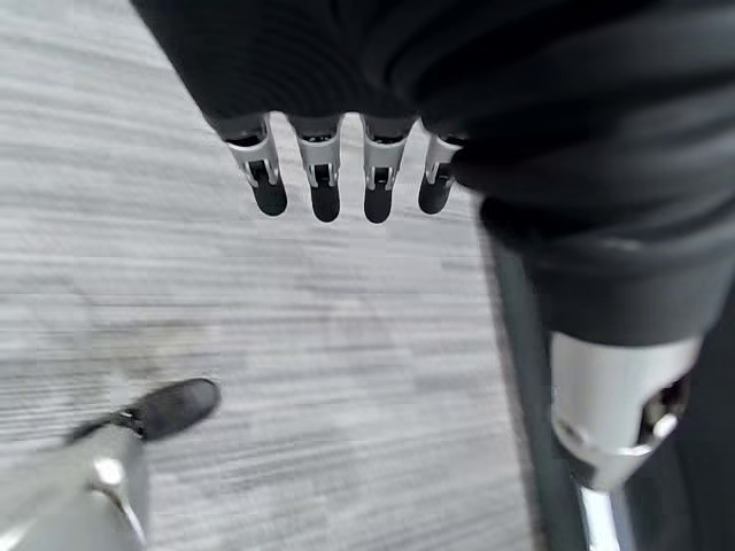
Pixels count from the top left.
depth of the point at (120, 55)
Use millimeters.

590 mm.

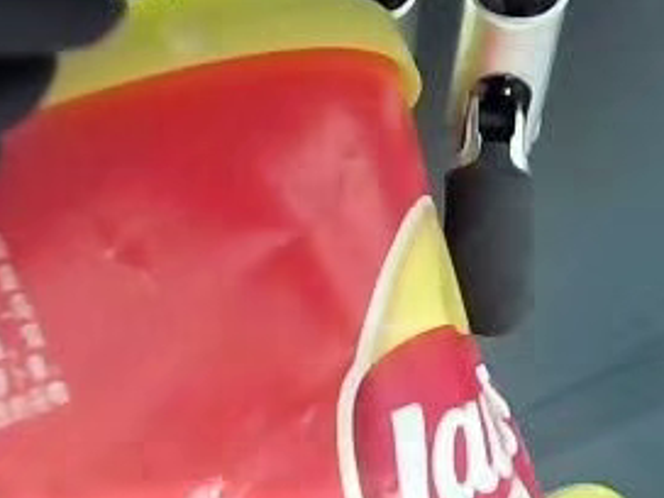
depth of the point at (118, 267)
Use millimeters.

85 mm.

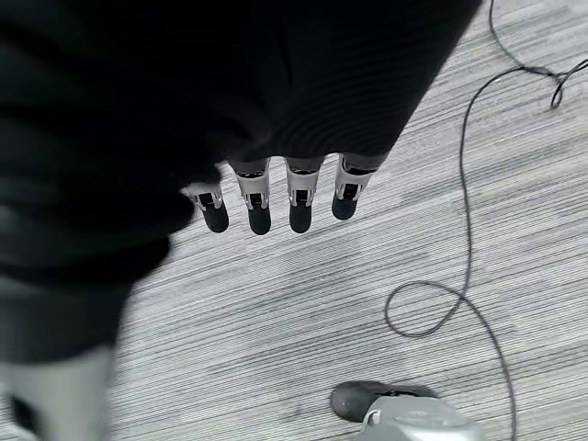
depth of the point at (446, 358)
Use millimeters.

555 mm.

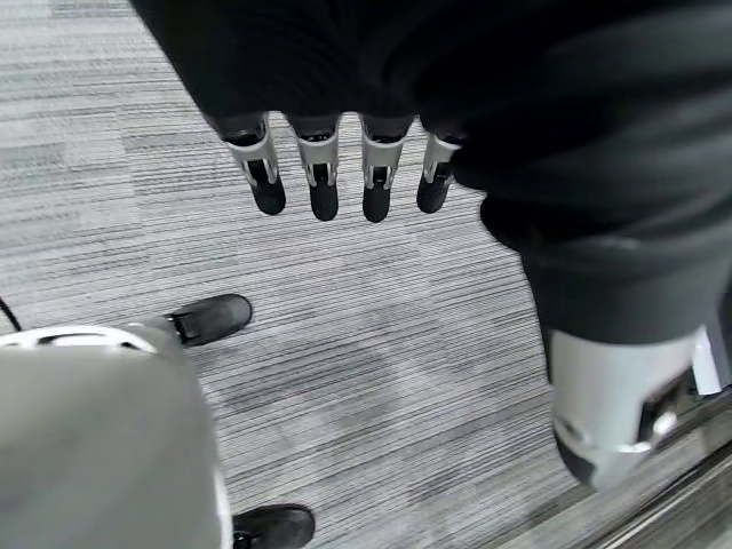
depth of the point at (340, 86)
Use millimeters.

78 mm.

